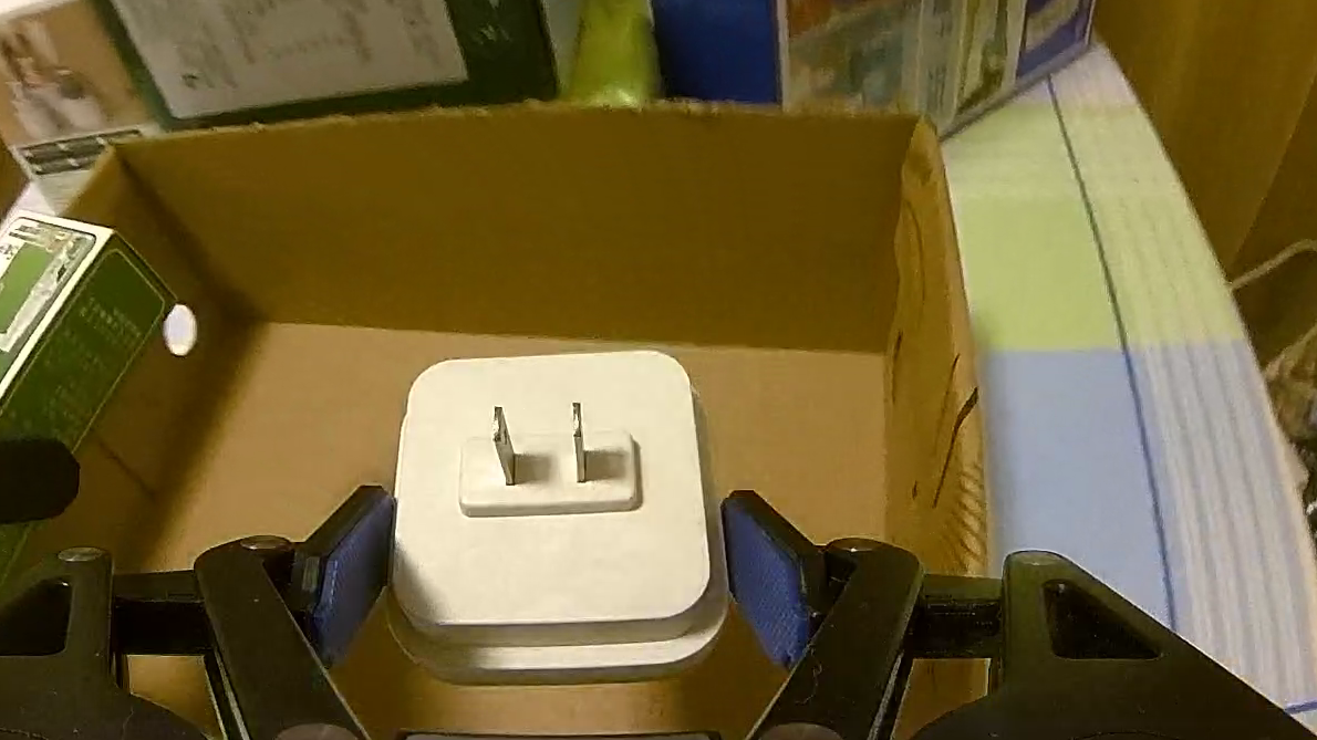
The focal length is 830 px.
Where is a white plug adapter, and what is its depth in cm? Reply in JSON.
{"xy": [556, 533], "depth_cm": 12.7}
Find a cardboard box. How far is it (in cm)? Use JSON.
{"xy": [783, 253], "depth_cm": 30.0}
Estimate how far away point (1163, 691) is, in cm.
5.4
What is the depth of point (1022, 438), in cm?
30.2
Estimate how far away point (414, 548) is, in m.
0.13
